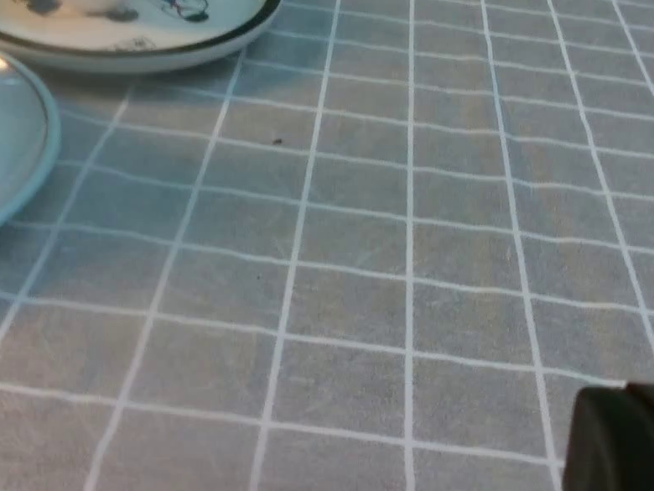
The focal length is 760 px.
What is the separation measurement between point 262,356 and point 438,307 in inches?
2.94

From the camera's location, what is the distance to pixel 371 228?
333 mm

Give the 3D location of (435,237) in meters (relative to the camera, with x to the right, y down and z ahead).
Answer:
(0.048, -0.004, 0.334)

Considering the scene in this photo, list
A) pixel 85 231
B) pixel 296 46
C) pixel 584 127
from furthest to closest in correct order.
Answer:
pixel 296 46, pixel 584 127, pixel 85 231

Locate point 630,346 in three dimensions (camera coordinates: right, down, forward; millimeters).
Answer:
(120, 40, 299)

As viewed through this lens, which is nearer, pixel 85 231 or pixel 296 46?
pixel 85 231

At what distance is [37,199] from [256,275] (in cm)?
10.0

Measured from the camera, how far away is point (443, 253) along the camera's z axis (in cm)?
32.7

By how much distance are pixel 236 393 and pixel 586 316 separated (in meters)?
0.146

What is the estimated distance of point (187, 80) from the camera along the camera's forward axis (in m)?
0.404

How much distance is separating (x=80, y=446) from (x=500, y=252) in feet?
0.613

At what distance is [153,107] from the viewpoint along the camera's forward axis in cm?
38.2

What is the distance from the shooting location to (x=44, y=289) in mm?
288

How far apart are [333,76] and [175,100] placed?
0.295 feet

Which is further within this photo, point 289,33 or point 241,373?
point 289,33

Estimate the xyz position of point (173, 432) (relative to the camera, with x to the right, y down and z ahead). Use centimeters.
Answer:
(-5.0, 6.1, 24.9)

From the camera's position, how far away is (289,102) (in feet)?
1.308

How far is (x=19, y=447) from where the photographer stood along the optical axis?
0.780 ft

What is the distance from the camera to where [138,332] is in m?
0.278

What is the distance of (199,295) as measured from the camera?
29.3 cm

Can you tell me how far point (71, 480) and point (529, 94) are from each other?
31.9 cm

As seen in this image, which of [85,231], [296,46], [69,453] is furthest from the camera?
[296,46]
